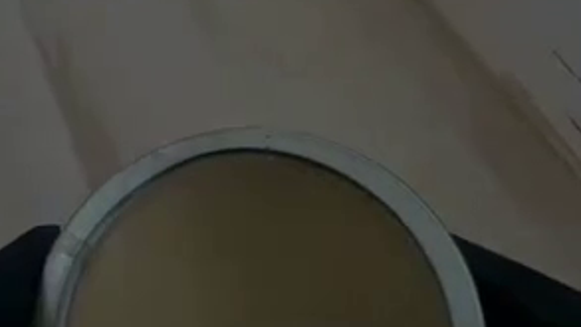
The spot at pixel (365, 215) sits 9.2 cm from the camera.
The spot at pixel (260, 94) sits 23.0 cm from the camera.
The spot at pixel (486, 38) sits 23.2 cm from the camera.
The spot at pixel (578, 224) sits 20.3 cm from the camera.
The spot at pixel (40, 60) sits 24.4 cm from the camera.
The spot at pixel (560, 290) sits 8.8 cm from the camera.
The distance between the lens and the spot at pixel (308, 304) is 8.8 cm.
The direct distance between the spot at pixel (40, 60) and the spot at pixel (308, 304) works out to 19.5 cm.
